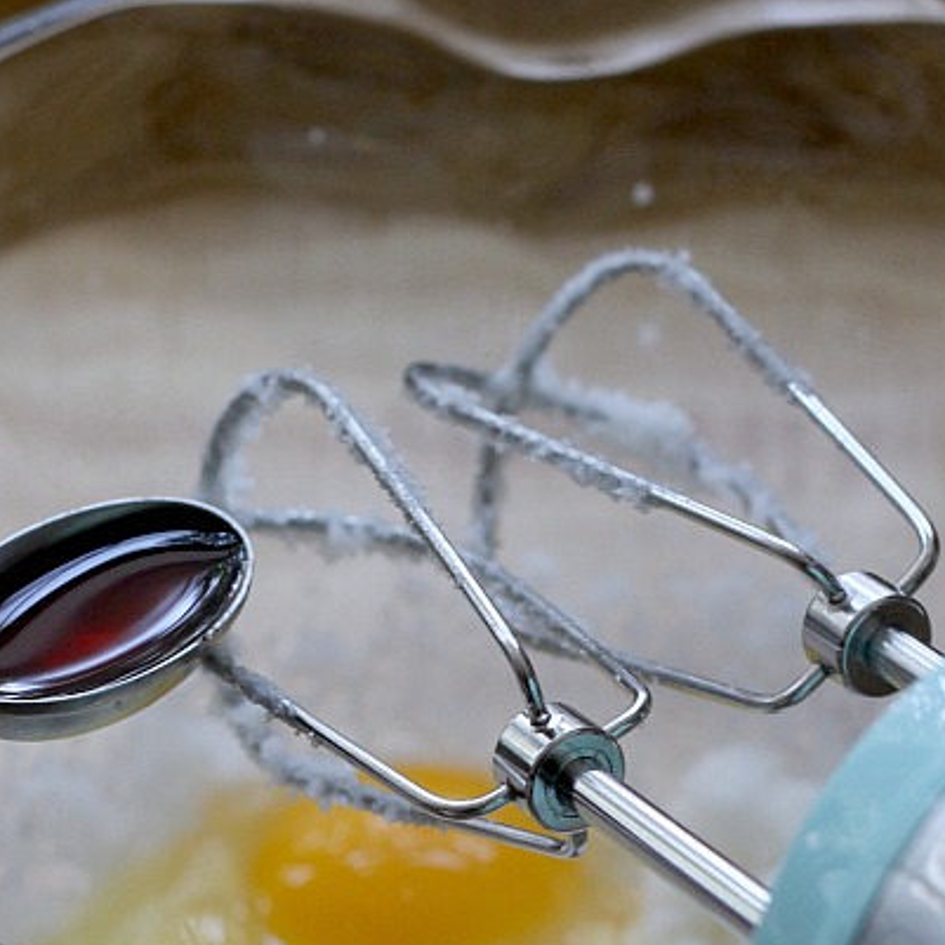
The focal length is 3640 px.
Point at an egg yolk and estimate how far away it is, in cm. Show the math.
Location: (404, 894)
Edge pixels: (248, 884), (602, 903)
Apparent size = sqrt((602 - 248)^2 + (903 - 884)^2) = 355 px
Real size: about 5.1 cm
Depth = focal length * real size / apparent size = 3640 * 5.1 / 355 = 52.3 cm
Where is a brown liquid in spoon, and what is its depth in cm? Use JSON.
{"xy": [81, 613], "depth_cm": 42.8}
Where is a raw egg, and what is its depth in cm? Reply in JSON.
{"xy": [375, 932], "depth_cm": 52.0}
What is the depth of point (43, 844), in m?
0.533
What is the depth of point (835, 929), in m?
0.323
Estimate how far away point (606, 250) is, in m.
0.525
